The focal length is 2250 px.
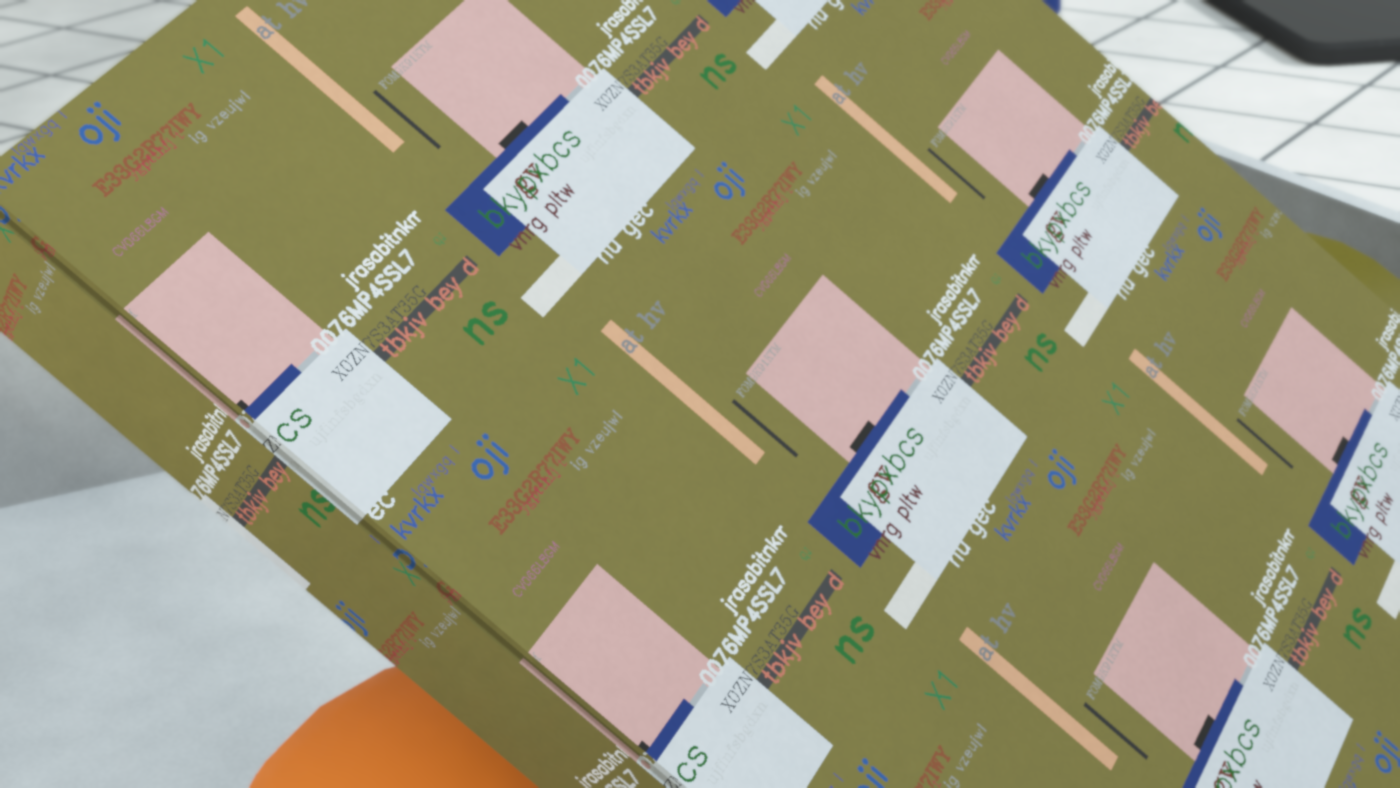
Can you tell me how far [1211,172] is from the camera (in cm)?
31.7

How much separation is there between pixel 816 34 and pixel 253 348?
0.10m

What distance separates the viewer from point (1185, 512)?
283 mm

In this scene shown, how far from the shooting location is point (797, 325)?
0.27m

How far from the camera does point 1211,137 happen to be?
0.72m

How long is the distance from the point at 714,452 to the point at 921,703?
0.119ft

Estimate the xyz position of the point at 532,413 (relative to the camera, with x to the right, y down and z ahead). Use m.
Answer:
(-0.018, 0.002, 0.245)

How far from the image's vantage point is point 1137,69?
2.612ft

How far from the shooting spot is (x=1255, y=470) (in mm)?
292

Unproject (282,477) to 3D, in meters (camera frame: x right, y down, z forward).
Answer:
(-0.043, 0.009, 0.231)

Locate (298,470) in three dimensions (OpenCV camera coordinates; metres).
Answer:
(-0.041, 0.008, 0.230)

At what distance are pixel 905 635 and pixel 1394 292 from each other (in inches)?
5.35

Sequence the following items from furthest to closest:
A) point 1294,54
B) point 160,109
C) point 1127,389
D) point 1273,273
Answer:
point 1294,54, point 1273,273, point 1127,389, point 160,109

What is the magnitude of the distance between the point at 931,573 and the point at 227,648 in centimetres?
20.3

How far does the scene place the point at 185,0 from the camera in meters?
0.94

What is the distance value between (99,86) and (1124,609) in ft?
0.43

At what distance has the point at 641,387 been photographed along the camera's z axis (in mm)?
253

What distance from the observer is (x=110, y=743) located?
0.39 m

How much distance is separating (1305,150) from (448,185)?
0.50 m

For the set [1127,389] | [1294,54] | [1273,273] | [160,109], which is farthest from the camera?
[1294,54]

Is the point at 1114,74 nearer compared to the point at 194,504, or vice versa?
the point at 1114,74

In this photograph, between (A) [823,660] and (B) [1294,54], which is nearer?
(A) [823,660]
